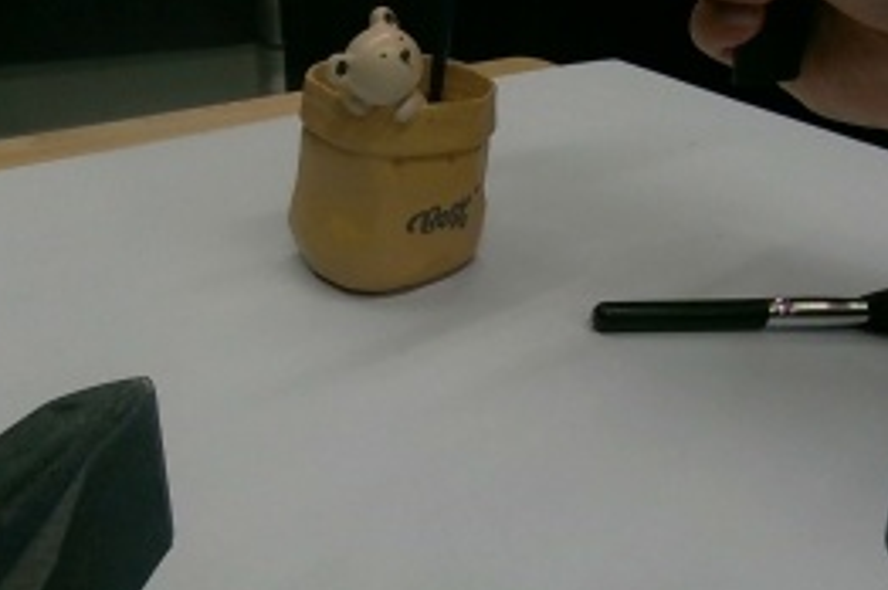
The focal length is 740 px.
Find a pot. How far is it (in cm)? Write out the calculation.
Pixel: (388, 191)
Opposite edges: (378, 291), (406, 35)
Span in the image = sqrt((406 - 378)^2 + (291 - 35)^2) = 258 px
Physical span: about 9.7 cm
Depth = focal length * physical span / span in the image = 740 * 9.7 / 258 = 27.8 cm
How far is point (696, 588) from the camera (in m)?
0.20
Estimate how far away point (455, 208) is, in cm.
29.9
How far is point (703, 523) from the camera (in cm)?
21.9
